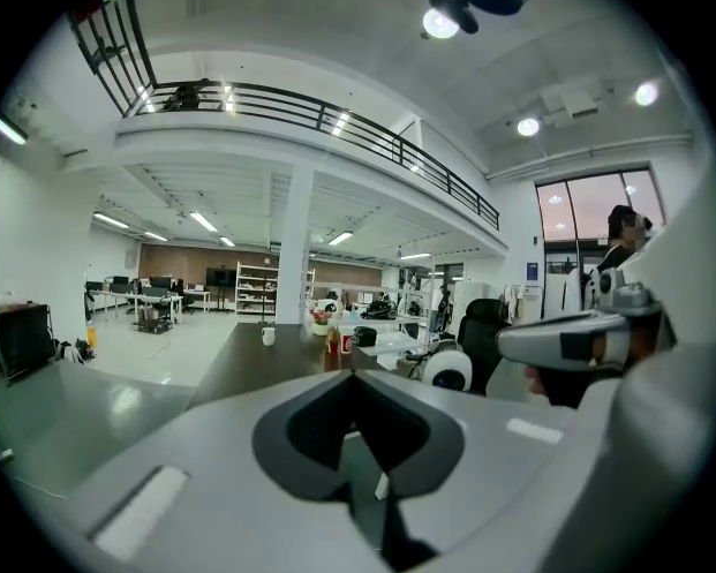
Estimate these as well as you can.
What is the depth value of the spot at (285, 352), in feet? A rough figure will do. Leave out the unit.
3

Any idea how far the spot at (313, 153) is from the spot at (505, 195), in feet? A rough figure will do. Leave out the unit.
18

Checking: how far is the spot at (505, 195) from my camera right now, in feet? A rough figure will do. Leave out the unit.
13

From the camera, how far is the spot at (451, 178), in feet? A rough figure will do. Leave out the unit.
10

